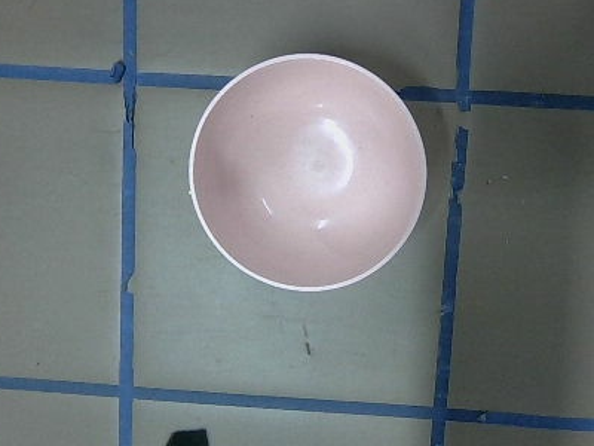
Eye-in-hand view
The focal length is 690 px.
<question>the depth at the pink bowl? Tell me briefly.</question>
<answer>Estimated at 48.6 cm.</answer>
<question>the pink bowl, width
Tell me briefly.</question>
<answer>My estimate is 14.6 cm.</answer>
